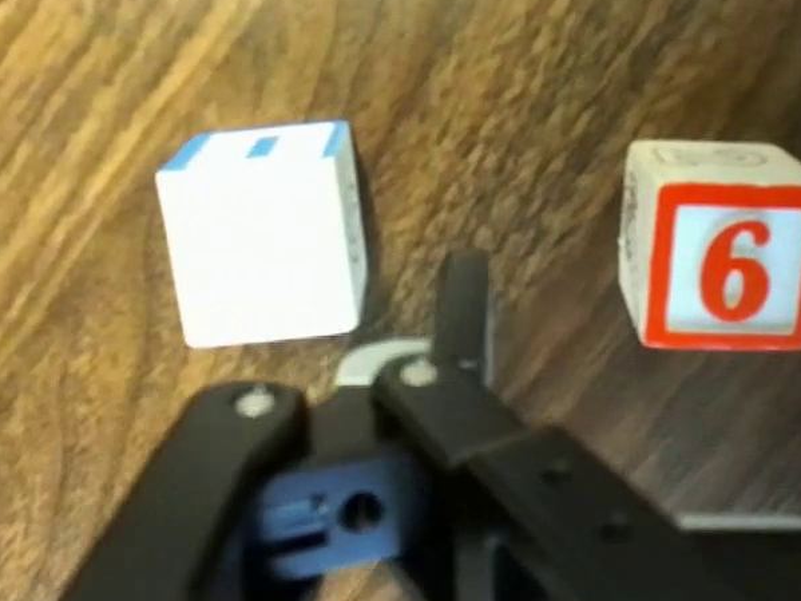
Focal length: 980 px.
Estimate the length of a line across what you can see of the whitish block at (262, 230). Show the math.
True span ≈ 4.0 cm
Edge pixels: (252, 127), (273, 341)
Span in pixels = sqrt((273 - 252)^2 + (341 - 127)^2) = 215 px
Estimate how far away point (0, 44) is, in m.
0.18
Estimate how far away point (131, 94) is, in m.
0.18
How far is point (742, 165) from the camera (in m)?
0.17
